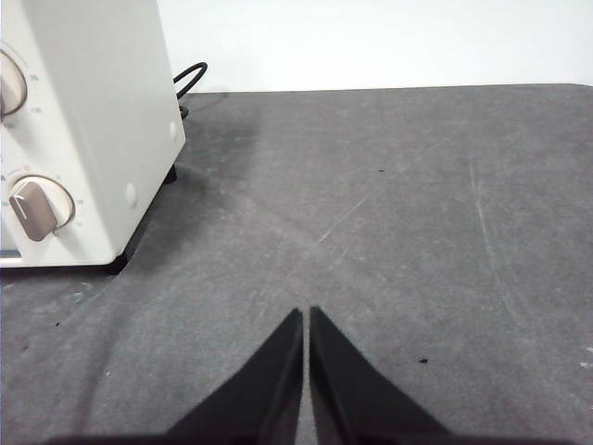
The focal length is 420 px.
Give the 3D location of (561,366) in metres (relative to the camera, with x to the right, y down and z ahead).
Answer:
(0.146, 0.083, 0.238)

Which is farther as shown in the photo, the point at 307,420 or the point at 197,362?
the point at 197,362

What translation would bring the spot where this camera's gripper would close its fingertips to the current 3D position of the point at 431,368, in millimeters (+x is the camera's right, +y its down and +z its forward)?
(72, 55, 118)

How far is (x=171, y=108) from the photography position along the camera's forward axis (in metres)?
0.402

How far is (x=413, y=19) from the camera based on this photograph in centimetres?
61.3

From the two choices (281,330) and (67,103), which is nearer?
(281,330)

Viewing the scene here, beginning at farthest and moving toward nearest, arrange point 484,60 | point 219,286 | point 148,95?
point 484,60 → point 148,95 → point 219,286

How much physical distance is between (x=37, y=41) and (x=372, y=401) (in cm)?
22.9

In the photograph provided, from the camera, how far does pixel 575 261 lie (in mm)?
312

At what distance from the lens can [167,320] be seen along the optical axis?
0.278 m

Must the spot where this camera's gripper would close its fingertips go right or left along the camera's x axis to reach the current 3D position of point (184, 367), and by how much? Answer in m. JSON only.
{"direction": "left", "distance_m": 0.071}

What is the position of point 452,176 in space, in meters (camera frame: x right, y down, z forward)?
(0.152, -0.046, 0.427)

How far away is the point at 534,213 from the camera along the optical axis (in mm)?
365

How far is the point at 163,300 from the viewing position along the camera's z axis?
293mm

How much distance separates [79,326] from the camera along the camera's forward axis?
0.904 ft

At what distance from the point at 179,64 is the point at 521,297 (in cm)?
59.1

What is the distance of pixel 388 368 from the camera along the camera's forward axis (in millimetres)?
242

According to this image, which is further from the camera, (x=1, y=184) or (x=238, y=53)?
(x=238, y=53)

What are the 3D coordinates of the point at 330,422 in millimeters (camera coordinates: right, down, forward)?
(6, 42, 88)

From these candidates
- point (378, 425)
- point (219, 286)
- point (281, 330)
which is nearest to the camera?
point (378, 425)

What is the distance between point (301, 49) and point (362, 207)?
36.2 cm

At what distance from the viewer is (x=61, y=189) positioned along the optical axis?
0.825 ft

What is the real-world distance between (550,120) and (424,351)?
0.433 m

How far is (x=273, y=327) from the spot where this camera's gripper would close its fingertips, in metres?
0.153

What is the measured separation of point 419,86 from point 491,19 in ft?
0.435

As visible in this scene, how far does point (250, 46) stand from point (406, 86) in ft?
0.827

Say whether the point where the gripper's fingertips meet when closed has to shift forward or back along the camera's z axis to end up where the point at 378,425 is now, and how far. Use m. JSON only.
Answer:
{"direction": "back", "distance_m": 0.056}
